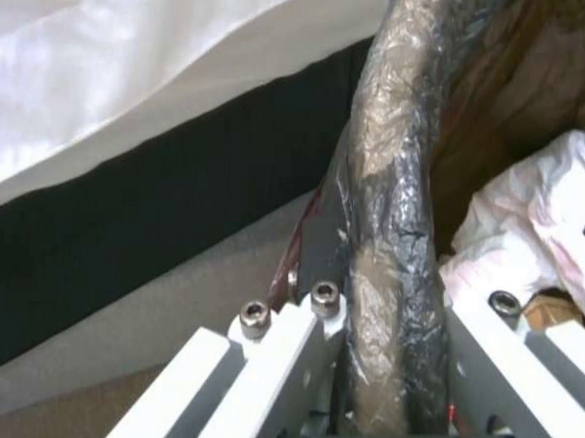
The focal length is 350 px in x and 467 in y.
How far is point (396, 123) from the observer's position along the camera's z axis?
107 millimetres

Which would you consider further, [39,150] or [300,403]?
[39,150]

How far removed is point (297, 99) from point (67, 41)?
0.659ft

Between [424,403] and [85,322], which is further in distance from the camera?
[85,322]

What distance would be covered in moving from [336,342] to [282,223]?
30.6 centimetres

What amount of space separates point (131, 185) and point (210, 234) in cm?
9.6

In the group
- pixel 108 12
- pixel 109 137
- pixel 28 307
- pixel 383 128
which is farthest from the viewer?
pixel 28 307

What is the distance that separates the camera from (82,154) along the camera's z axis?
0.234 meters

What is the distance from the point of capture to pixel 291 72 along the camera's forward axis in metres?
0.292

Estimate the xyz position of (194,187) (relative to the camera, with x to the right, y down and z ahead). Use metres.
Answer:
(-0.090, -0.022, 0.320)

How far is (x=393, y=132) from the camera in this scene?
0.349 ft

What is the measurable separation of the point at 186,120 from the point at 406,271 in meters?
0.226

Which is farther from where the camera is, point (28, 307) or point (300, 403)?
point (28, 307)

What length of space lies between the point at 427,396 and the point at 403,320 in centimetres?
1.6

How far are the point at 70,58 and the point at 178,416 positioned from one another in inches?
5.13

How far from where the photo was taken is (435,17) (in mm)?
116

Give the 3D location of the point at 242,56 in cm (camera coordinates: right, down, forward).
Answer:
(-3.5, -8.5, 24.0)

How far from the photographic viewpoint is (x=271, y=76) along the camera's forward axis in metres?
0.282

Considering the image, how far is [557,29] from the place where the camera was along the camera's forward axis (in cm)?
17.3

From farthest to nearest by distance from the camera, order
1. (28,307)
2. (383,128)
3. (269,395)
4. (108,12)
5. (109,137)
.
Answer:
(28,307), (109,137), (108,12), (383,128), (269,395)

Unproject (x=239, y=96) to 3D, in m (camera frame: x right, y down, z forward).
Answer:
(-0.043, -0.076, 0.284)

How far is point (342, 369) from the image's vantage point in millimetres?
96

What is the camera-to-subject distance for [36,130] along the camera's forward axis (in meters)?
0.156
